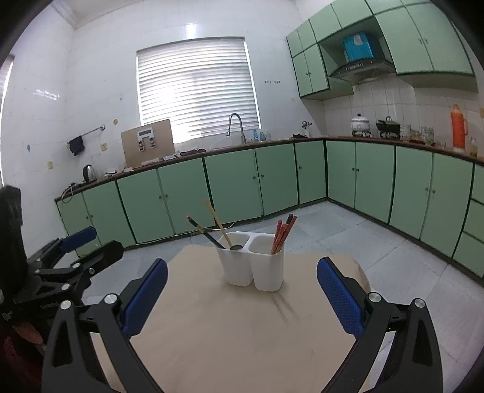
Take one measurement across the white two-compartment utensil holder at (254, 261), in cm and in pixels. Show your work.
Real size ~ 14.5 cm
Edges: (219, 259), (283, 263)
Size in the image = sqrt((283 - 219)**2 + (263 - 259)**2) = 64 px
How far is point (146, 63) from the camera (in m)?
1.566
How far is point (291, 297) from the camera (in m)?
0.378
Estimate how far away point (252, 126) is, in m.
2.200
